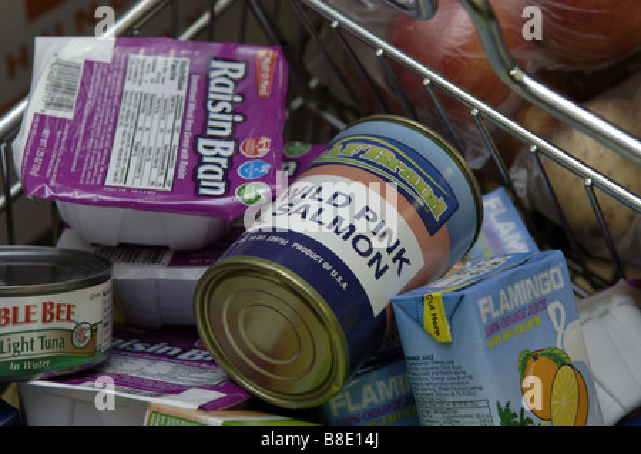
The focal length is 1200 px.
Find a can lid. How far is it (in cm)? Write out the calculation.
Location: (271, 332)
Edges: (207, 271), (334, 393)
Apparent size = sqrt((334 - 207)^2 + (393 - 271)^2) = 176 px
Real size ≈ 7.3 cm
Distance = focal length * real size / apparent size = 1200 * 7.3 / 176 = 49.8 cm
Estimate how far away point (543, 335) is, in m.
0.497
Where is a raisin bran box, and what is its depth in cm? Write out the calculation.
Location: (153, 134)
Edges: (13, 143), (281, 131)
Apparent size = sqrt((281 - 13)^2 + (143 - 131)^2) = 268 px
Real size ≈ 12.5 cm
Distance = focal length * real size / apparent size = 1200 * 12.5 / 268 = 56.0 cm
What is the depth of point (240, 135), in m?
0.564
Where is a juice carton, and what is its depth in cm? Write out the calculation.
Location: (499, 345)
Edges: (396, 320), (589, 367)
Apparent size = sqrt((589 - 396)^2 + (367 - 320)^2) = 199 px
Real size ≈ 8.0 cm
Distance = focal length * real size / apparent size = 1200 * 8.0 / 199 = 48.2 cm
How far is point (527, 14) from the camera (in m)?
0.585
